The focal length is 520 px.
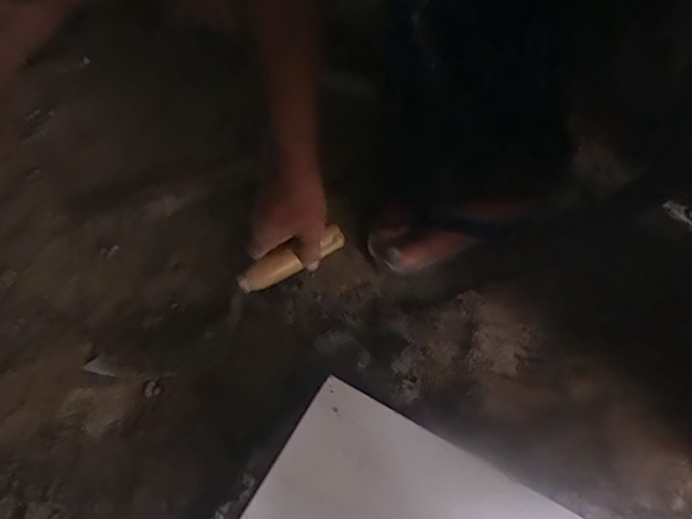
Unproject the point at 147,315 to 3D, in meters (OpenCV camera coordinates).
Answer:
(-0.222, 0.063, 0.596)

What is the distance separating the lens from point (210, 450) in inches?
19.27

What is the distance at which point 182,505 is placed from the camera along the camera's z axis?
46.9 cm

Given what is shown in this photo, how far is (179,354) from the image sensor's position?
21.92 inches

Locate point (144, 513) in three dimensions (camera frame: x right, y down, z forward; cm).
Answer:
(-18.3, 23.2, 48.3)

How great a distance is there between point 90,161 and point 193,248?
1.003 feet

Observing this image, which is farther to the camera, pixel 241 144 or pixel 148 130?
pixel 148 130

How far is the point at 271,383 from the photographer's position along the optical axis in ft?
1.727

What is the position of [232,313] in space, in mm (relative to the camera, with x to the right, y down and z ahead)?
(-123, 60, 575)

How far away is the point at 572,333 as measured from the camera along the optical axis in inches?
21.62

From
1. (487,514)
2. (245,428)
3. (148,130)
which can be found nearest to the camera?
(487,514)

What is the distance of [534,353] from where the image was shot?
1.789 feet

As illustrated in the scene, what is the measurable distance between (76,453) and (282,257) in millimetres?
286

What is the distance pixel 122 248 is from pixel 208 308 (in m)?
0.141

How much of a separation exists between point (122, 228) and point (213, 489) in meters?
0.338

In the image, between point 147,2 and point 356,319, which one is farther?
point 147,2

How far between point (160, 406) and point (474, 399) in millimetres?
320

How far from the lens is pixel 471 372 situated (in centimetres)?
53.7

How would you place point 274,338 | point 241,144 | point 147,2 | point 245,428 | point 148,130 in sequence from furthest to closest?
point 148,130, point 147,2, point 241,144, point 274,338, point 245,428

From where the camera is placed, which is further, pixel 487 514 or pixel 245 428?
pixel 245 428

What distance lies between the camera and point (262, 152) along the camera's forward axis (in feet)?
2.045

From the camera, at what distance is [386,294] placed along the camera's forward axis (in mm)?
589

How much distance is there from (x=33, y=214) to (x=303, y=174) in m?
0.412
